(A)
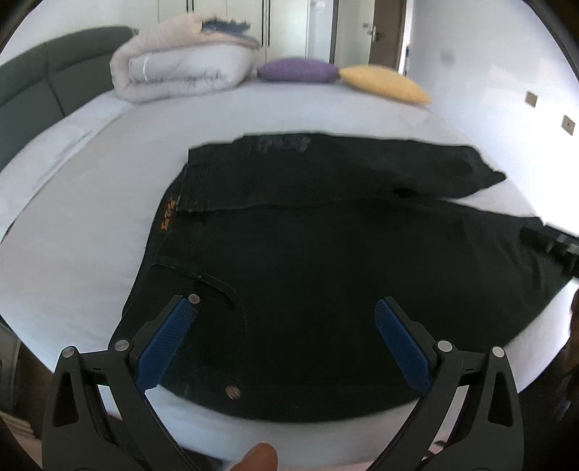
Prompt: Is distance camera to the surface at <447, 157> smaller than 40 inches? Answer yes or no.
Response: Yes.

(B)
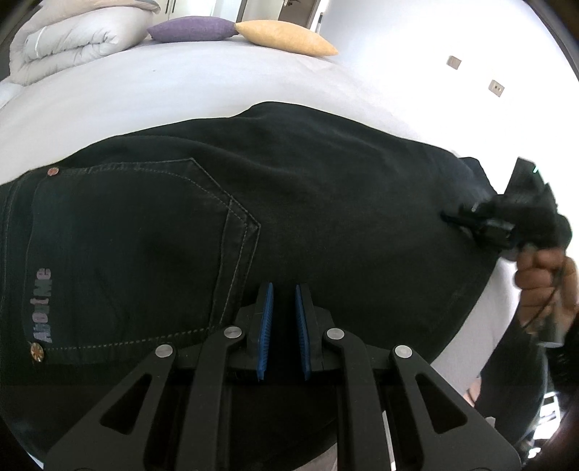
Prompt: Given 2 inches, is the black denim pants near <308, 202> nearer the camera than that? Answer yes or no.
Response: No.

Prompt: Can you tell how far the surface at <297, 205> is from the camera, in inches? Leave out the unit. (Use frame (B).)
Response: 5.4

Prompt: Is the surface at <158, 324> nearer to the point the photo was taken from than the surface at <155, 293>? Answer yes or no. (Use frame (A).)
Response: Yes.

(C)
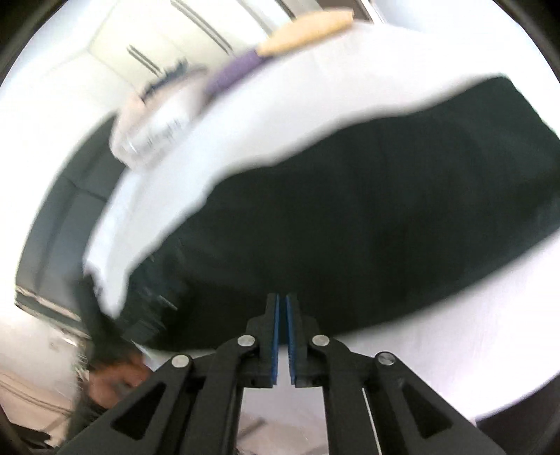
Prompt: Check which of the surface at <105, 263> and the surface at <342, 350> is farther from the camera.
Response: surface at <105, 263>

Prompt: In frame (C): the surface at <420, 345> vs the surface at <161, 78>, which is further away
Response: surface at <161, 78>

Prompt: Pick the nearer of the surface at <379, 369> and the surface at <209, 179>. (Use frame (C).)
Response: surface at <379, 369>

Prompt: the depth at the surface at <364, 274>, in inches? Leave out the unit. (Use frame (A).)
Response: 8.4

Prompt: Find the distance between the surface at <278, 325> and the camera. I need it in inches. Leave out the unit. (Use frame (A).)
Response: 7.1

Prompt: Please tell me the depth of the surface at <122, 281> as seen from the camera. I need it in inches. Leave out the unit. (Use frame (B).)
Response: 3.8

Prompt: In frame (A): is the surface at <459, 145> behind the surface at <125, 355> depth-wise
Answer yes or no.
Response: Yes.

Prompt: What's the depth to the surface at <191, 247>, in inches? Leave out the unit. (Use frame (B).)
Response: 4.4

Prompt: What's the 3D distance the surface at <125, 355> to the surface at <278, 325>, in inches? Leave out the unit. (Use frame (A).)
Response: 5.3

